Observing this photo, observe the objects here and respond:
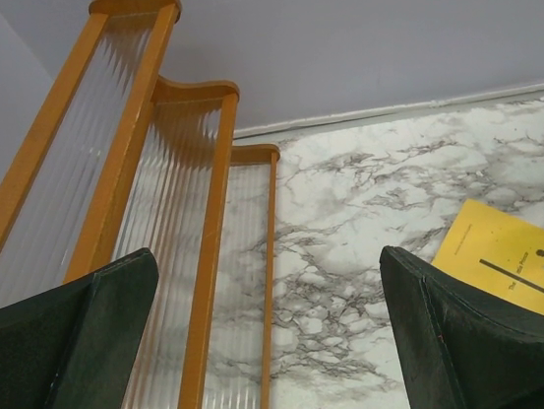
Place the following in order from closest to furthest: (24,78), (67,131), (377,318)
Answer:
(67,131)
(377,318)
(24,78)

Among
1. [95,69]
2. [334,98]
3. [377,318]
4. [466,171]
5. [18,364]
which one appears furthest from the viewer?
[334,98]

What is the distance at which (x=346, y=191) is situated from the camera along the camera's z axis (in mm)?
619

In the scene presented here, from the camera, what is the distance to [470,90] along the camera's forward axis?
70.1 centimetres

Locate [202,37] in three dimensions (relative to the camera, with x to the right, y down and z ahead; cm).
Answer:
(-10.5, -25.0, 58.5)

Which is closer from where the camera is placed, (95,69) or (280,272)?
(95,69)

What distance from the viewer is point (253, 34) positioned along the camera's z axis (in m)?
0.584

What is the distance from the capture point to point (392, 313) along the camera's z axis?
136mm

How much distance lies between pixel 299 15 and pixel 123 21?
0.815ft

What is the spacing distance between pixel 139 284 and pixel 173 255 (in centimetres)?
48.2

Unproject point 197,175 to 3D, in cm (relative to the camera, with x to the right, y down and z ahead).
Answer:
(-13.1, -5.0, 68.3)

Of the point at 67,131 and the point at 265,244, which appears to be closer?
the point at 67,131

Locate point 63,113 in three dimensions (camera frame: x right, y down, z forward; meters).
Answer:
(-0.197, -0.085, 0.370)

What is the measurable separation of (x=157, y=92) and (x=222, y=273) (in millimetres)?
276

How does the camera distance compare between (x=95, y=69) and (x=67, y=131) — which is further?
(x=95, y=69)

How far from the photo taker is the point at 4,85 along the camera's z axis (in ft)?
1.638

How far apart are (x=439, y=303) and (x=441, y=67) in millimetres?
670

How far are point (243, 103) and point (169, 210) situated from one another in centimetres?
22.8

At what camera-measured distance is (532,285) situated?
0.475m

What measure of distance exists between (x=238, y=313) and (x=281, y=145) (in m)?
0.313

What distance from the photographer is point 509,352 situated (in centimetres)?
6.4

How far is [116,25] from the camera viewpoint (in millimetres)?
461

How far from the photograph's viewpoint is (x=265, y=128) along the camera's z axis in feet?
2.387
